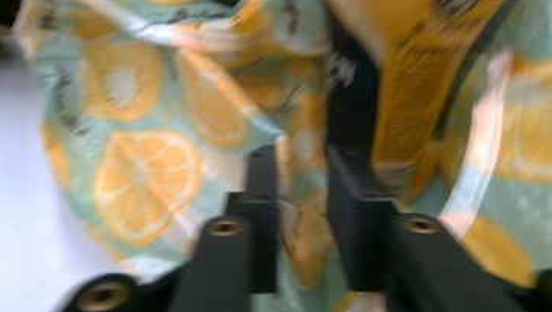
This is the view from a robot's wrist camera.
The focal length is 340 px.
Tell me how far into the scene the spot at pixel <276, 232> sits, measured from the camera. 7.6 cm.
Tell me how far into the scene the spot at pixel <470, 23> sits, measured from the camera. 8.3 cm.
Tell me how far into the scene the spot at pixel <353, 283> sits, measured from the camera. 7.9 cm.
